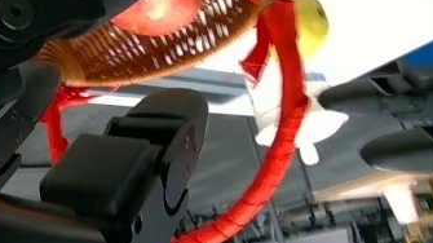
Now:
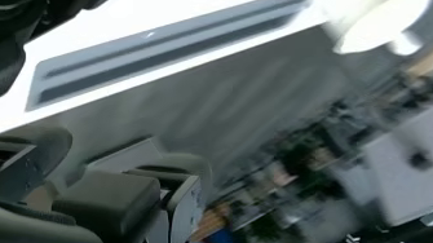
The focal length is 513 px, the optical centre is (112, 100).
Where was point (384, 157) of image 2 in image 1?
out of view
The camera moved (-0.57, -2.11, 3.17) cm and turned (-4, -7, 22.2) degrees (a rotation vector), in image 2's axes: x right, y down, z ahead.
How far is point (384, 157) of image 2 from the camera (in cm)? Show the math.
In image 1: out of view, so can't triangulate
Estimated depth ≈ 173.2 cm
